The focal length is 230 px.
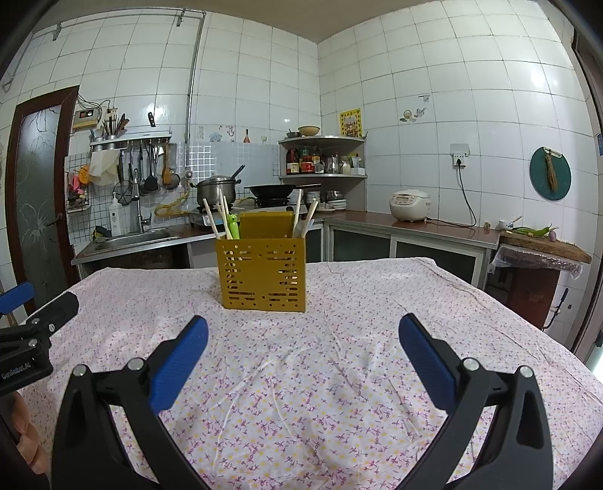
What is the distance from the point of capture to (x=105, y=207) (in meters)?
1.100

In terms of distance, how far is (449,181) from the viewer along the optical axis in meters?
1.351

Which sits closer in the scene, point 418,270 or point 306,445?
point 306,445

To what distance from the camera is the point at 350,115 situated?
6.116ft

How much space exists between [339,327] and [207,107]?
1.778 metres

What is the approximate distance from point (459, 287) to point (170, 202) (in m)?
1.630

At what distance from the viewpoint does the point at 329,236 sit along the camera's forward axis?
157.2 cm

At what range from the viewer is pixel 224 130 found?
61.34 inches

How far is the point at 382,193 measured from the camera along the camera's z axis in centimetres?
180.3

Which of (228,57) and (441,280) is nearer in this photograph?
(441,280)

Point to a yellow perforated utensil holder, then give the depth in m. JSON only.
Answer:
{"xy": [263, 275], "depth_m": 0.384}

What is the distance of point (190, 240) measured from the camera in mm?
1013

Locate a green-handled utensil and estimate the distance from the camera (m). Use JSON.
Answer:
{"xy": [234, 225], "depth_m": 0.431}

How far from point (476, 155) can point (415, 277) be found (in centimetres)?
129.2

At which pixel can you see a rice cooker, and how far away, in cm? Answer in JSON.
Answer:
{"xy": [410, 205], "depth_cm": 128.6}

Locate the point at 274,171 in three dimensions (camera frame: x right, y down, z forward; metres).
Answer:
(-0.236, -0.662, 1.936)

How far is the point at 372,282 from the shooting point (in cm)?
50.0

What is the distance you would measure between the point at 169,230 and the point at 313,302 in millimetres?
1160

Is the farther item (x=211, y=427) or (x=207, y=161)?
(x=207, y=161)

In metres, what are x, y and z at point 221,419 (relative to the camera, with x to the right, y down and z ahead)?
(-0.079, 0.170, 0.172)

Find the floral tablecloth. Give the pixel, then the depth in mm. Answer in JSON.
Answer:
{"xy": [339, 320], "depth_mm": 361}
